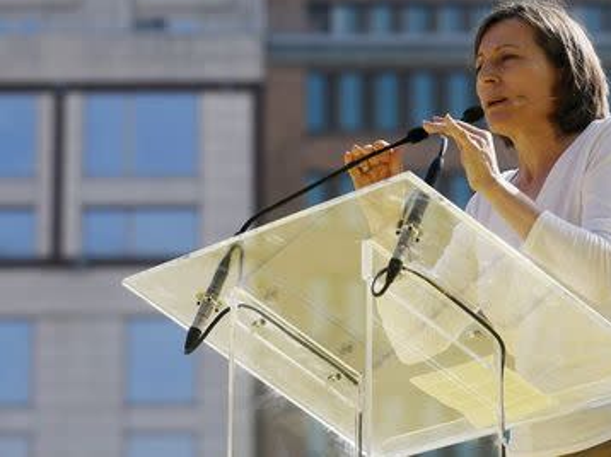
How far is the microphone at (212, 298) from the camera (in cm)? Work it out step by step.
Opposite edges: (238, 246), (185, 354)
Real size parallel to the image plane ≈ 15.6 cm
Size in pixels = sqrt((238 - 185)^2 + (354 - 246)^2) = 120 px
Focal length ≈ 2130 px
Distance = focal length * real size / size in pixels = 2130 * 15.6 / 120 = 276.9 cm
